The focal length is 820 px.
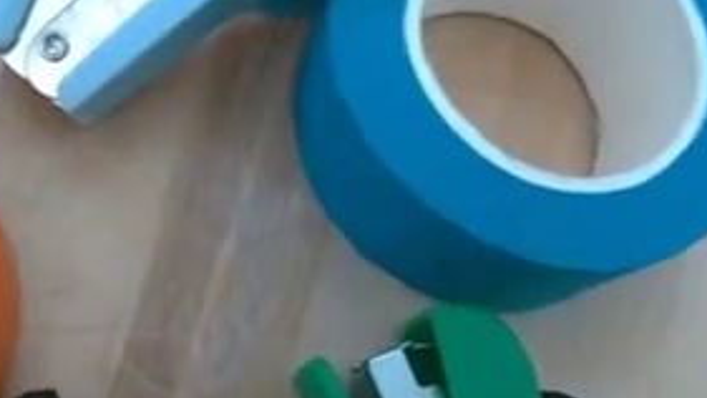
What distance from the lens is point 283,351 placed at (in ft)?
0.346

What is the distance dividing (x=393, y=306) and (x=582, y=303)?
26 mm

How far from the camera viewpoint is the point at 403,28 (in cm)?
10.5

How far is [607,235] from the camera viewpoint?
10.3cm

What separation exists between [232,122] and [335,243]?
22 mm

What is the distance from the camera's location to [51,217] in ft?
0.334

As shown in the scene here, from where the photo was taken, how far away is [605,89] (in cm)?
12.8

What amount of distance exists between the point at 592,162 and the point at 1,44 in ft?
0.275

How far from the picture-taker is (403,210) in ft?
0.334

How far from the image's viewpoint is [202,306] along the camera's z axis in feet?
0.342

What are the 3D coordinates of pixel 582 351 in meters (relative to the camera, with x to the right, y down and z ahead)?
(0.031, 0.021, 0.116)

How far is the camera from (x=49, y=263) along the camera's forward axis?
0.100 m

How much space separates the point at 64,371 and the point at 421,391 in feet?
0.145

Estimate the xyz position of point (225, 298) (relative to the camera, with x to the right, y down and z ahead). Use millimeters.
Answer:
(-17, 13, 105)

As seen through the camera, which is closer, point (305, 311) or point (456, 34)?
point (305, 311)

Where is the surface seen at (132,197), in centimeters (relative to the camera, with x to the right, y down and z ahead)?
(-3.0, 0.0, 10.6)

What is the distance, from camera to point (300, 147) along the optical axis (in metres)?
0.114

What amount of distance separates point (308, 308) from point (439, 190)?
0.024 meters

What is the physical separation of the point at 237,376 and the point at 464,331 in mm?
29

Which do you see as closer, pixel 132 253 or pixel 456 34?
pixel 132 253
